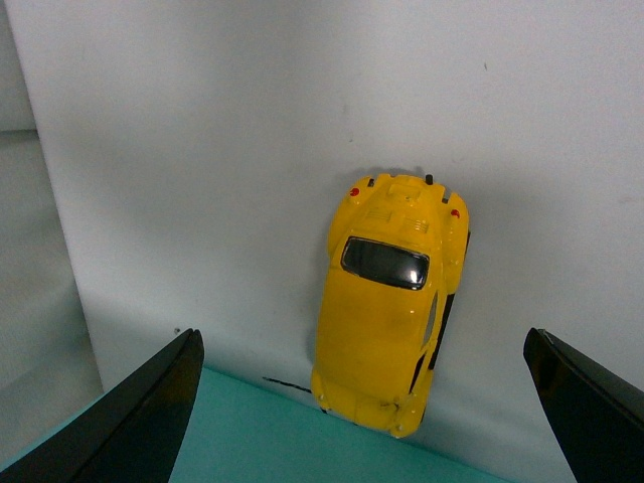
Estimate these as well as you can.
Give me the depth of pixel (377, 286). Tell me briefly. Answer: 11.8 centimeters or so.
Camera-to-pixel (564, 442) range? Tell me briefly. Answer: Close to 8.8 centimeters.
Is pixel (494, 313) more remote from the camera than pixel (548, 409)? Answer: Yep.
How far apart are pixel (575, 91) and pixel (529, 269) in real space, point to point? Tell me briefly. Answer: ~5.6 centimeters
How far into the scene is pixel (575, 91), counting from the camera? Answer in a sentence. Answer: Its depth is about 11.2 centimeters.
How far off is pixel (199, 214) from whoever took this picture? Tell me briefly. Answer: Approximately 18.0 centimeters.
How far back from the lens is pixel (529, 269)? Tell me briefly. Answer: Estimated at 13.4 centimeters.
